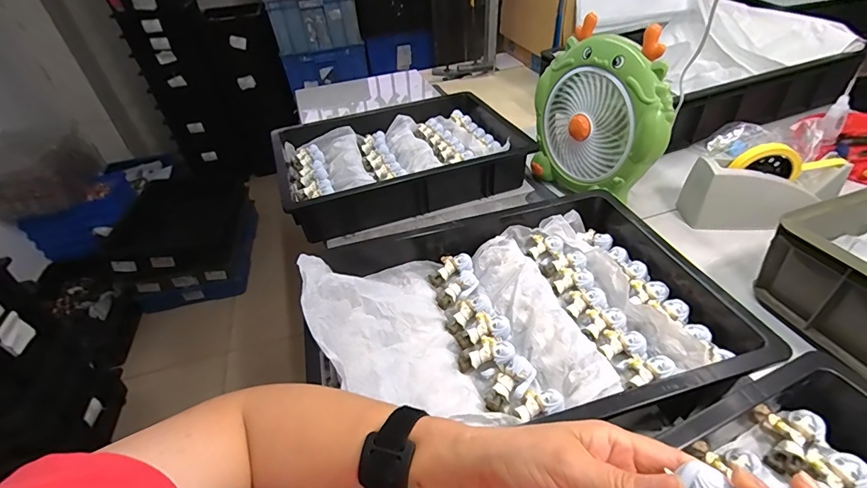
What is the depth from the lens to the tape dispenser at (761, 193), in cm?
62.9
